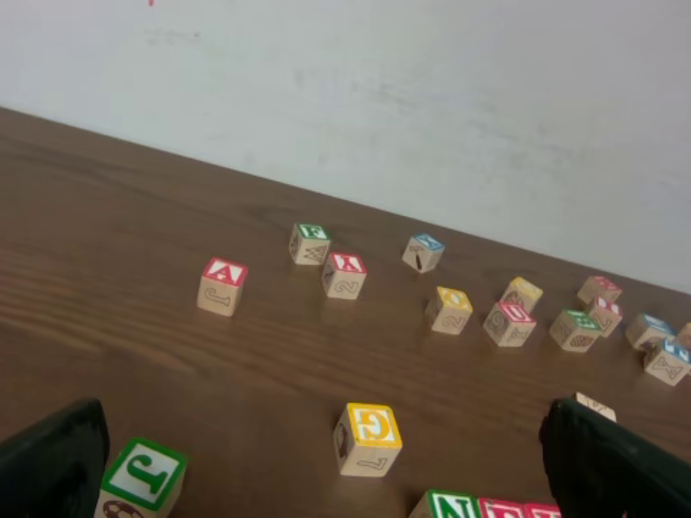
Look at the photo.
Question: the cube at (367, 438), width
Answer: 1.6 in

